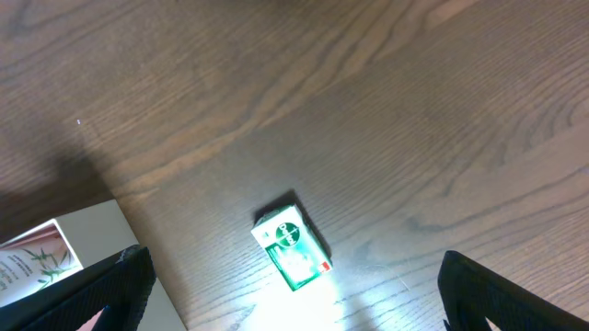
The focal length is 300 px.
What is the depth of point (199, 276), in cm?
36.2
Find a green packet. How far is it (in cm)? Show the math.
Pixel: (285, 237)
Opposite edges: (270, 212), (312, 279)
Apparent size = sqrt((312 - 270)^2 + (279 - 212)^2) = 79 px
Physical size ≈ 8.8 cm
Distance from the camera = focal length * physical size / apparent size = 300 * 8.8 / 79 = 33.4 cm
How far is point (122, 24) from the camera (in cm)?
34.0
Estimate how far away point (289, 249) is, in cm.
32.8
